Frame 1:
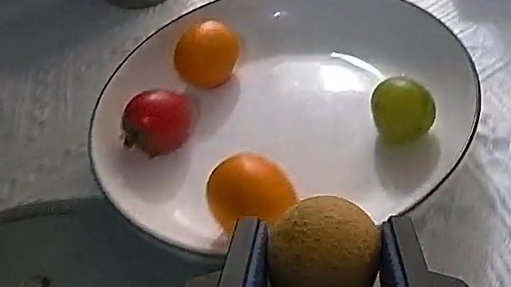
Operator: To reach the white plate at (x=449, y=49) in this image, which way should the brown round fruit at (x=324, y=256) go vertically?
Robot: up
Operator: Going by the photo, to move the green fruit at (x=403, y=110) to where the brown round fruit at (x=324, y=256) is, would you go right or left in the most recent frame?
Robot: left
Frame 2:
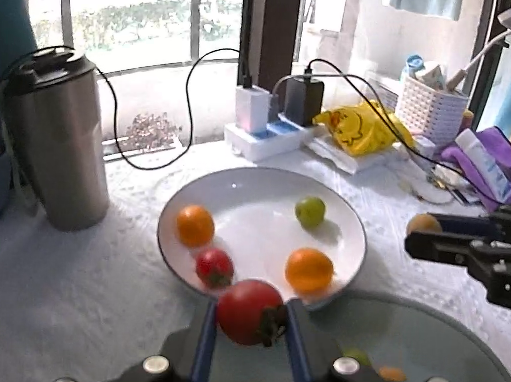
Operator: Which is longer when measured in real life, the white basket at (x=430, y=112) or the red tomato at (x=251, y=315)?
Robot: white basket
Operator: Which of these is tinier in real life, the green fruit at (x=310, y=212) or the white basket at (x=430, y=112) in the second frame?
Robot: green fruit
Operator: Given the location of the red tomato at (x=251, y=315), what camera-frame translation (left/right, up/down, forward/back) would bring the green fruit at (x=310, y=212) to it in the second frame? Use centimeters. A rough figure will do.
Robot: 6 left, 5 down, 17 back
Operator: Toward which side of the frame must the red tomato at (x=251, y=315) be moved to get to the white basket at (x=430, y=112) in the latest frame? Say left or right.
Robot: right
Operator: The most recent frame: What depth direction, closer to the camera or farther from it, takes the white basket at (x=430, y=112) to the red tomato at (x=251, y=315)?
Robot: closer
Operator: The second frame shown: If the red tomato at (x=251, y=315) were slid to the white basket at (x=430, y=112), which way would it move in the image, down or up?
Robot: up
